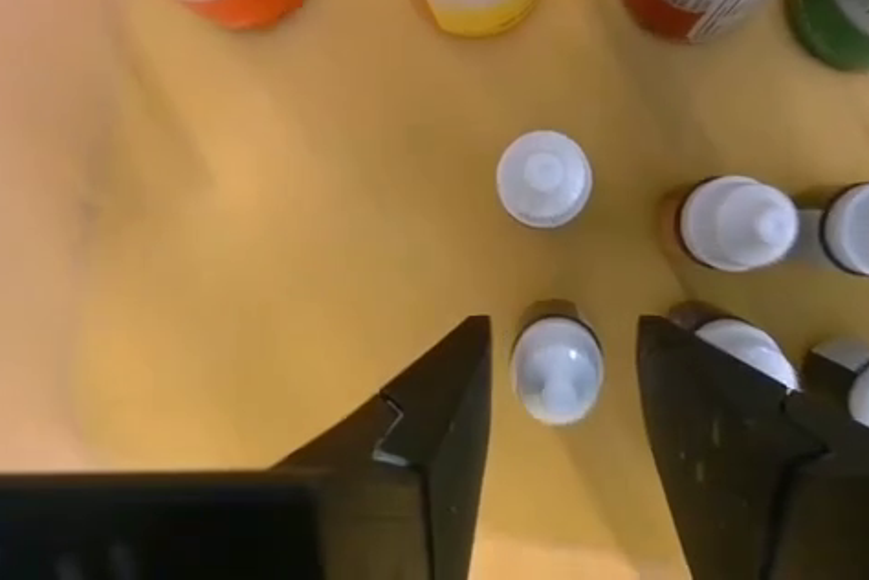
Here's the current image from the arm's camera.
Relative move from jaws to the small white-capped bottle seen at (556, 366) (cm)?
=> Left 0.4 cm, down 0.1 cm and back 0.4 cm.
